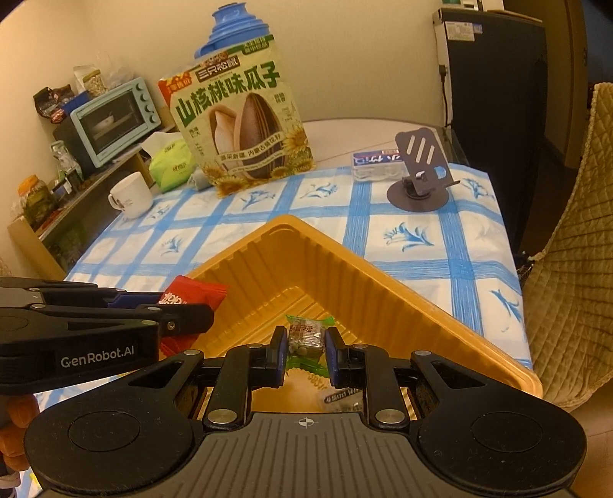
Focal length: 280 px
Compute the depth of the spot at x=129, y=110 in camera coordinates. Reply in plain English. The spot at x=129, y=110 sits about 1.039 m away.
For this image, is the camera closer to the spot at x=326, y=407 or not, when compared with the spot at x=366, y=301? yes
How far does the camera sit from the spot at x=135, y=114? Reply in plain English. The depth is 1.070 m.
Where along the depth axis is the spot at x=483, y=298, counting from the camera? Reply in plain English. It's 0.234 m away.
How far off is the spot at x=332, y=113 from whoever took this picture? Reply in plain English. Somewhere near 1.019 m.
What's the distance to the spot at x=540, y=307 from the camera position? Reply in plain English. About 0.513 m from the camera.
I need the actual distance from the spot at x=135, y=114 to the spot at x=540, y=307, not the on-screen one. Reply in plain English. It comes to 1.711 m.
